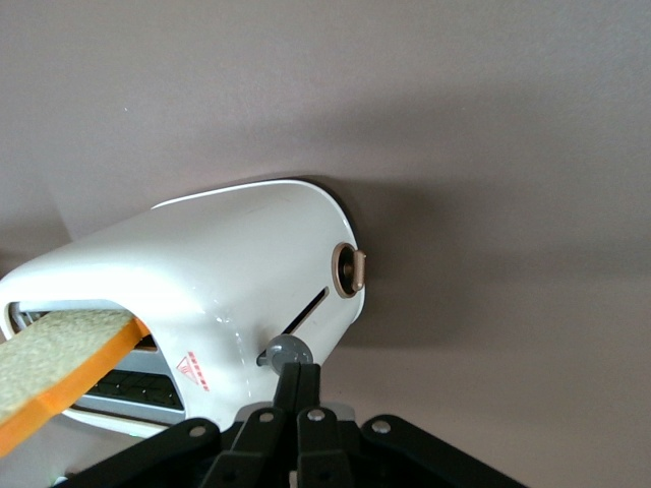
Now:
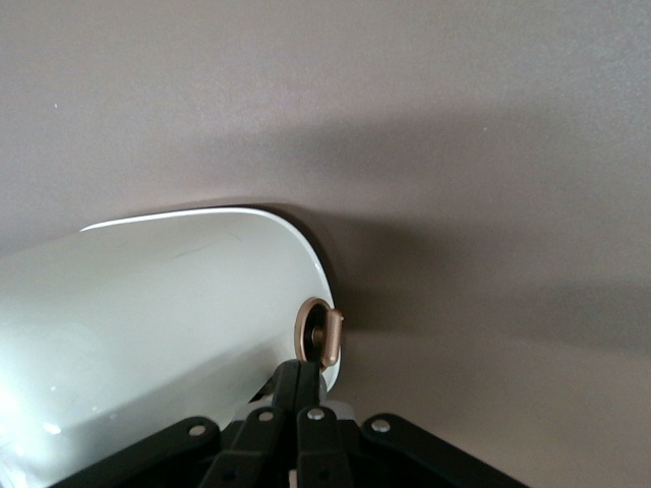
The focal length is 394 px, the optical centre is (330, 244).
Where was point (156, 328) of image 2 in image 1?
[246, 257]
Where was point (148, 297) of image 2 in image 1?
[237, 239]
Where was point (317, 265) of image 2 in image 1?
[344, 219]
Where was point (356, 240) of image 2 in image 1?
[373, 199]
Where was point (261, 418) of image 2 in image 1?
on the gripper
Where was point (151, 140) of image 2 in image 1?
[205, 132]
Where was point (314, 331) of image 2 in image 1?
[345, 267]
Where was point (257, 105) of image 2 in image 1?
[291, 99]
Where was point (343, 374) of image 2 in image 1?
[368, 307]
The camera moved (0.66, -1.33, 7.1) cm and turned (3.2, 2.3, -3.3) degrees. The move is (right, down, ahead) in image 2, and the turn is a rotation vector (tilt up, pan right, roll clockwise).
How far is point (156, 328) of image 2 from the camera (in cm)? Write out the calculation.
Same point in image 1: (246, 257)
Lens distortion: small
With the camera's turn undone = (246, 257) rotated by (-3.2, -2.3, 3.3) degrees = (228, 274)
Shift in x = 228 - 156 = 72 px
Pixels from centre = 228 - 330 = -102 px
Depth = (focal length · move right - pixels from centre · move ahead) / shift = (394 · 0.66 - (-102) · 7.1) / 72 = (260.04 - (-724.2)) / 72 = 984.24 / 72 = 13.7 cm
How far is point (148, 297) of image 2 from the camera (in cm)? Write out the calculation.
Same point in image 1: (237, 239)
Lens distortion: small
With the camera's turn undone = (237, 239) rotated by (-3.2, -2.3, 3.3) degrees = (220, 255)
Shift in x = 220 - 148 = 72 px
Pixels from centre = 220 - 330 = -110 px
Depth = (focal length · move right - pixels from centre · move ahead) / shift = (394 · 0.66 - (-110) · 7.1) / 72 = (260.04 - (-781)) / 72 = 1041.04 / 72 = 14.5 cm
